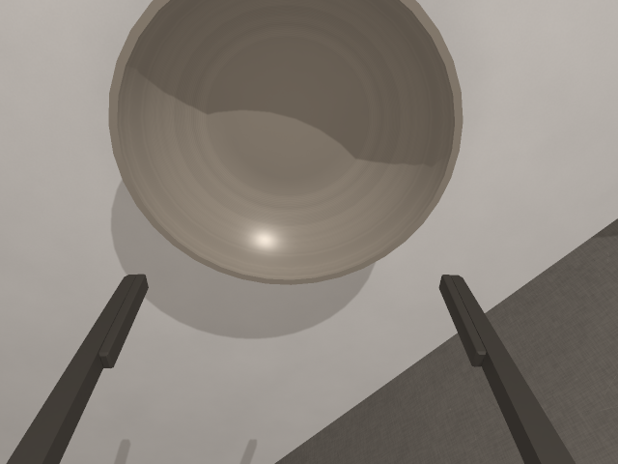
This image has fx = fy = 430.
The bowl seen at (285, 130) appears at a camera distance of 0.193 metres.
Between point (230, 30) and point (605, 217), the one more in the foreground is point (230, 30).
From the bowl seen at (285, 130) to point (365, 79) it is 0.041 metres.
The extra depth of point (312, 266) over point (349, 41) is 0.034 metres.
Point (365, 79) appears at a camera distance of 0.181 metres.
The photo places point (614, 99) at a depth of 0.196 metres.
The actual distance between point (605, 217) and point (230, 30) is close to 0.210 metres.
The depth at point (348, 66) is 0.179 metres.
